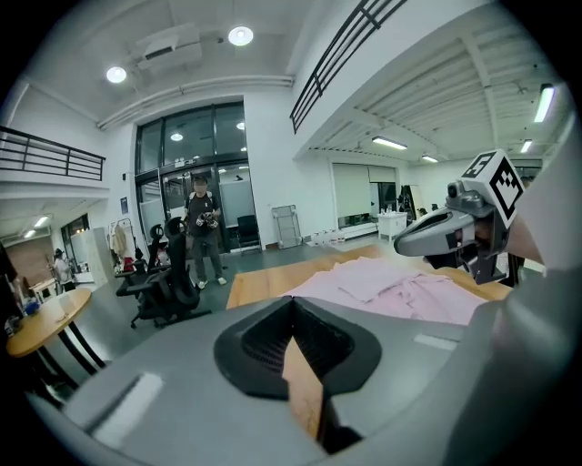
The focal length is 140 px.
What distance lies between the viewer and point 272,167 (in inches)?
134.45

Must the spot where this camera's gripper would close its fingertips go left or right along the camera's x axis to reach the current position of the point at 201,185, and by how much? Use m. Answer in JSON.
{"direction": "left", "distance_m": 1.311}

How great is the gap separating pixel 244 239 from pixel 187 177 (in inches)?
93.64

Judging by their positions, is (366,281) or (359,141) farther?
(359,141)

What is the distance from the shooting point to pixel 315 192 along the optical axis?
3.817m

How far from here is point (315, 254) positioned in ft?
10.012

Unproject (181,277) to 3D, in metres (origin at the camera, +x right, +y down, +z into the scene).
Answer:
(-0.930, 0.405, 0.972)

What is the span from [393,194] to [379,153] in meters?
1.887

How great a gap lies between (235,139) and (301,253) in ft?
11.815

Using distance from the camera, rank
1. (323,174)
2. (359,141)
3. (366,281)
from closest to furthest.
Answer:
(366,281), (359,141), (323,174)

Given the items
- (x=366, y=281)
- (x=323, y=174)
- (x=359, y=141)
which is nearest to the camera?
(x=366, y=281)

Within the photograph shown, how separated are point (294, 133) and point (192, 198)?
10.407ft

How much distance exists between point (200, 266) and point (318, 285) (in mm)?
2187

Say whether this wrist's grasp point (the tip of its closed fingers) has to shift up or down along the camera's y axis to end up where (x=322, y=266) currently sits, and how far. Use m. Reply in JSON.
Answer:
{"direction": "down", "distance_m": 0.142}

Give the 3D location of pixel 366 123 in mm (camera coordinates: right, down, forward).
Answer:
(1330, -1838, 1812)

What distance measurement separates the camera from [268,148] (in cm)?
330.6

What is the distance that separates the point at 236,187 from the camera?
358.9cm

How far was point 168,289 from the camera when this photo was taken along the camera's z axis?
84.6 cm

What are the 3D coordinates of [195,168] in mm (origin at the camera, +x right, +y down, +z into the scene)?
(-2553, -1686, 3152)

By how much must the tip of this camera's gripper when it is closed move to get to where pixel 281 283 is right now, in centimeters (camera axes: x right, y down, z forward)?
(-4.4, 19.2, 49.7)

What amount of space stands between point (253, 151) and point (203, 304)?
3496 mm

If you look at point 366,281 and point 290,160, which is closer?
point 366,281

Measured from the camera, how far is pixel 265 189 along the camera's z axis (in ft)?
11.380

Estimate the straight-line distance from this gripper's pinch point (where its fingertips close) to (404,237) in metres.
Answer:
0.161

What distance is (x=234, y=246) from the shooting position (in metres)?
3.789

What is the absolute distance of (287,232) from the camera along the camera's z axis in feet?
11.927

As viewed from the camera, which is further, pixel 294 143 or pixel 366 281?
pixel 294 143
